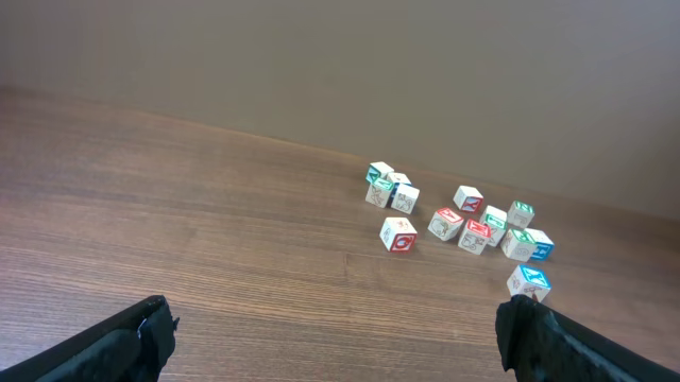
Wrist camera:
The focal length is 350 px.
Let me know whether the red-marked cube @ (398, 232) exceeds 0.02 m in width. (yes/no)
Yes

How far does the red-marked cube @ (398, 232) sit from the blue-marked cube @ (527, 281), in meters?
Best guess: 0.151 m.

